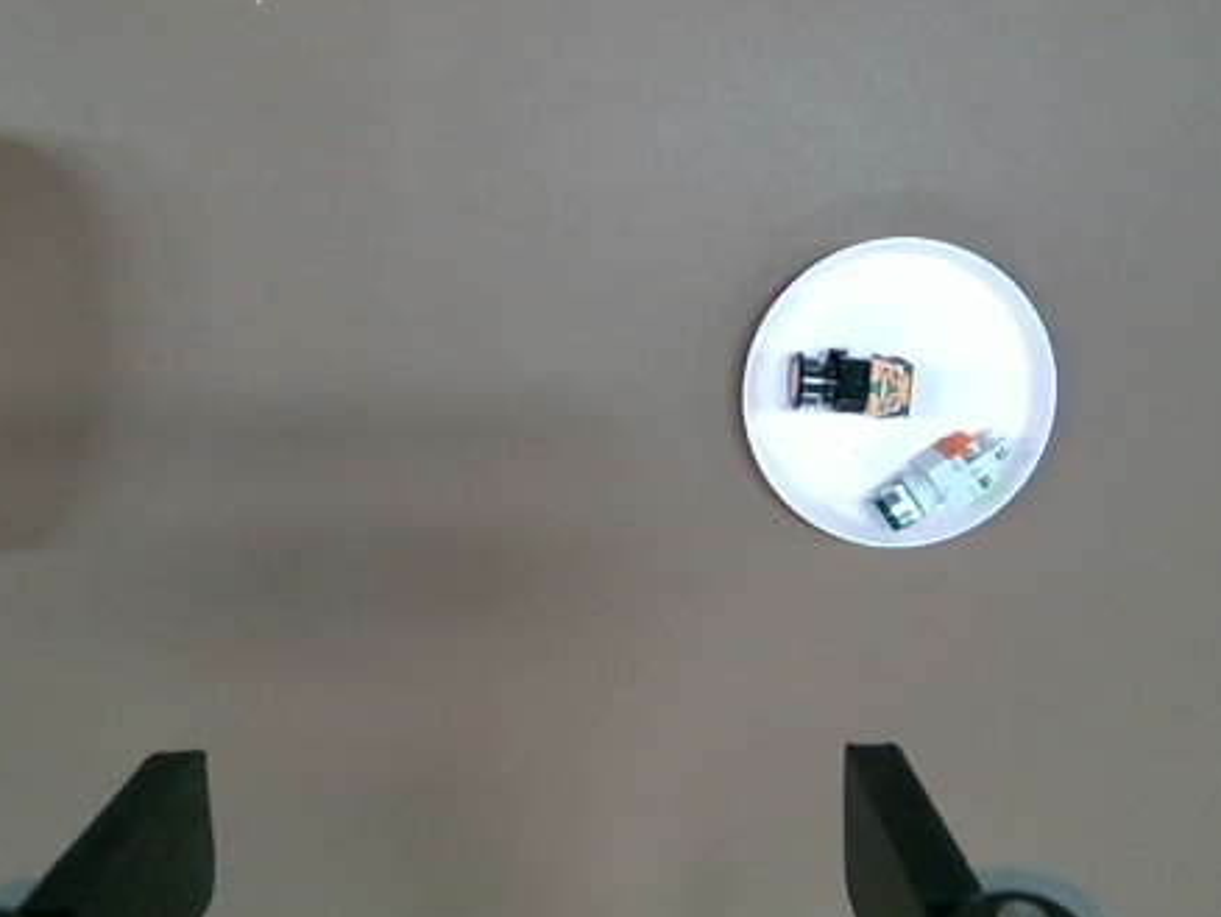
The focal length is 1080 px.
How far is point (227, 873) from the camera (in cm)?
69.4
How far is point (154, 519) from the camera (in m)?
0.668
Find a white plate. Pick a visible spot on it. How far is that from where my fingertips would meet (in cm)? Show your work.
Where the fingertips would meet: pixel (526, 767), depth ~ 16.4 cm
White plate: pixel (929, 302), depth ~ 64.0 cm
Ahead = object depth - fingertip depth = 64.0 - 16.4 = 47.6 cm
Right of the fingertips ~ 20.8 cm
Down from the fingertips ~ -10.3 cm
Straight-line distance = sqrt(ahead**2 + right**2 + down**2) = sqrt(47.6**2 + 20.8**2 + (-10.3)**2) = 53.0 cm
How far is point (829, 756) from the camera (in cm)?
67.9
